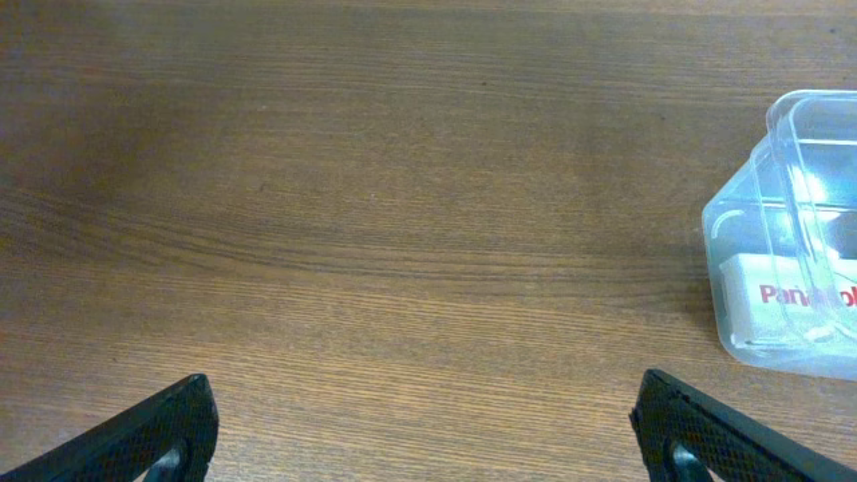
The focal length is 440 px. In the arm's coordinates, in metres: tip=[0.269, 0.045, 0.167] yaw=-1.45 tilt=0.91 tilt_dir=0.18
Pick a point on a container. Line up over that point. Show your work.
Container: at (810, 335)
Spot straight below the gripper: (448, 431)
Gap right in the picture ≈ 0.204 m
Gap up in the picture ≈ 0.049 m
Picture right, in the arm's axes = (cos(yaw), sin(yaw)) = (cos(-1.45), sin(-1.45)) = (0.121, -0.993)
Picture up, in the arm's axes = (-sin(yaw), cos(yaw)) = (0.993, 0.121)
Move = gap right × picture right + gap up × picture up = 0.204 × (0.121, -0.993) + 0.049 × (0.993, 0.121) = (0.073, -0.197) m
Target = tip + move = (0.269, 0.045) + (0.073, -0.197) = (0.342, -0.152) m
Distance to move = √(0.073² + (-0.197)²) = 0.210 m
Already lined up (within 0.02 m)? 0.210 ≥ 0.02, so no
